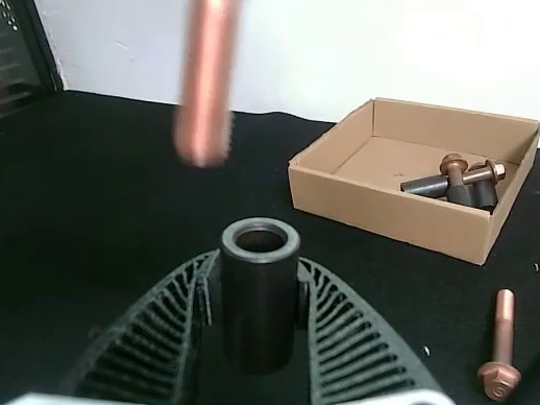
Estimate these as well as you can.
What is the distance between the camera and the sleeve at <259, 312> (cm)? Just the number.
11.9
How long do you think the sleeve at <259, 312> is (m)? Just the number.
0.044
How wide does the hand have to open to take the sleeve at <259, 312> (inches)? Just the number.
0.8
